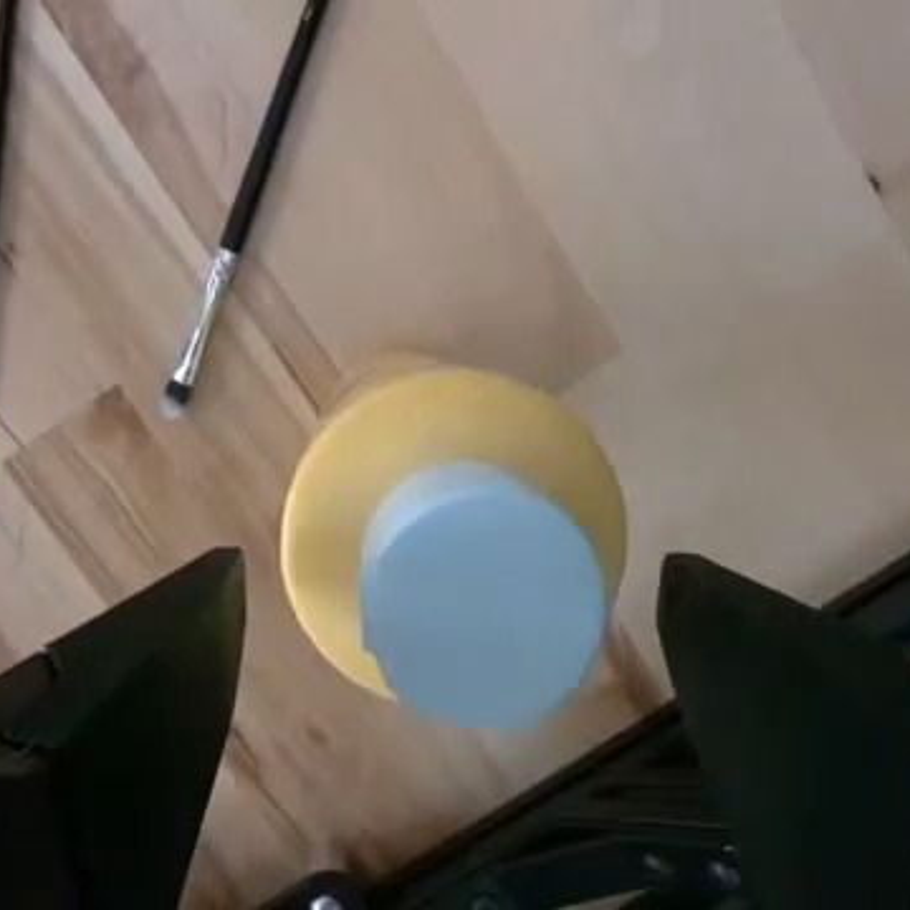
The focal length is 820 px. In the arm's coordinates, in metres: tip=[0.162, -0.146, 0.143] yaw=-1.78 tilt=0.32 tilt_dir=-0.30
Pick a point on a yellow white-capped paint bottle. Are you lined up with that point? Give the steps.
Yellow white-capped paint bottle: at (453, 570)
Going straight down, the gripper lands at: (458, 604)
Error right in the picture ≈ -0.003 m
Error up in the picture ≈ 0.008 m
Picture right, in the arm's axes = (cos(yaw), sin(yaw)) = (cos(-1.78), sin(-1.78)) = (-0.208, -0.978)
Picture up, in the arm's axes = (-sin(yaw), cos(yaw)) = (0.978, -0.208)
Move = error right * picture right + error up * picture up = -0.003 * (-0.208, -0.978) + 0.008 * (0.978, -0.208) = (0.008, 0.001) m
Goal = tip + move = (0.162, -0.146) + (0.008, 0.001) = (0.170, -0.145) m
Distance to move = sqrt(0.008^2 + 0.001^2) = 0.008 m
Lined up (within 0.02 m)? 0.008 < 0.02, so yes
